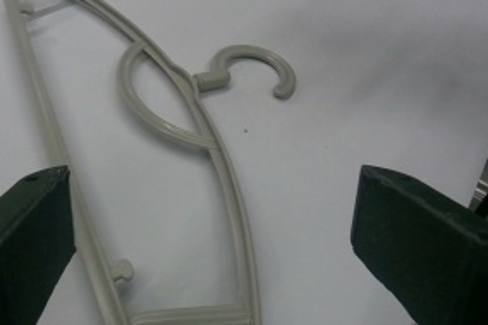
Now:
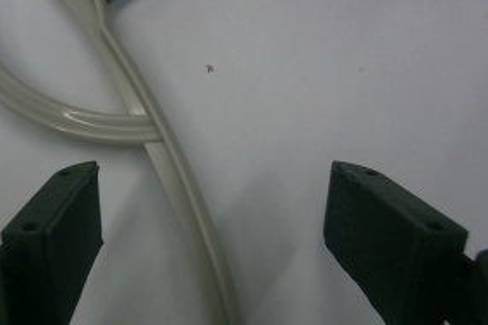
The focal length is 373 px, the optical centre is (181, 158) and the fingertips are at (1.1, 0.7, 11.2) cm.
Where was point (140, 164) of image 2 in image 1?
[203, 160]
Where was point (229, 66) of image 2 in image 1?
[257, 131]
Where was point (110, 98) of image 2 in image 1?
[192, 128]
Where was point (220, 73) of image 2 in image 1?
[251, 133]
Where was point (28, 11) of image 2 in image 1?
[156, 87]
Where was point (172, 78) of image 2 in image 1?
[226, 129]
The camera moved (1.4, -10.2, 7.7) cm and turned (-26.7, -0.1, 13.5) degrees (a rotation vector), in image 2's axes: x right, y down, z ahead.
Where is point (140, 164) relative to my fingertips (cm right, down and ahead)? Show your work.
Same point in image 1: (203, 160)
Lens distortion: small
With the camera's turn undone = (203, 160) rotated by (26.7, 0.1, -13.5) degrees = (184, -32)
Shift in y = -32 - 164 = -196 px
Pixels from centre = -32 - 158 = -190 px
Depth = (focal length · move down - pixels from centre · move ahead) / shift = (373 · (-10.2) - (-190) · 7.7) / (-196) = (-3804.6 - (-1463)) / (-196) = -2341.6 / (-196) = 11.9 cm
Right of the camera = (x - centre x) · depth / focal length = (140 - 181) · 11.9 / 373 = -1.3 cm
Down from the camera = (y - centre y) · depth / focal length = (164 - 158) · 11.9 / 373 = 0.2 cm
From the fingertips = (right, down, depth) - fingertips = (-1.3, 0.2, 11.9) - (1.1, 0.7, 11.2) = (-2.4, -0.5, 0.7) cm
If I closed now, would that point be between the fingertips? maybe
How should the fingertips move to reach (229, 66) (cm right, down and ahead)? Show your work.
Same point in image 1: (257, 131)
Lens distortion: small
With the camera's turn undone = (257, 131) rotated by (26.7, 0.1, -13.5) degrees = (238, -85)
Shift in y = -85 - 66 = -151 px
Pixels from centre = -85 - 158 = -243 px
Depth = (focal length · move down - pixels from centre · move ahead) / shift = (373 · (-10.2) - (-243) · 7.7) / (-151) = (-3804.6 - (-1871.1)) / (-151) = -1933.5 / (-151) = 12.8 cm
Right of the camera = (x - centre x) · depth / focal length = (229 - 181) · 12.8 / 373 = 1.6 cm
Down from the camera = (y - centre y) · depth / focal length = (66 - 158) · 12.8 / 373 = -3.2 cm
From the fingertips = (right, down, depth) - fingertips = (1.6, -3.2, 12.8) - (1.1, 0.7, 11.2) = (0.5, -3.9, 1.6) cm
If I closed now, would that point be between the fingertips? no
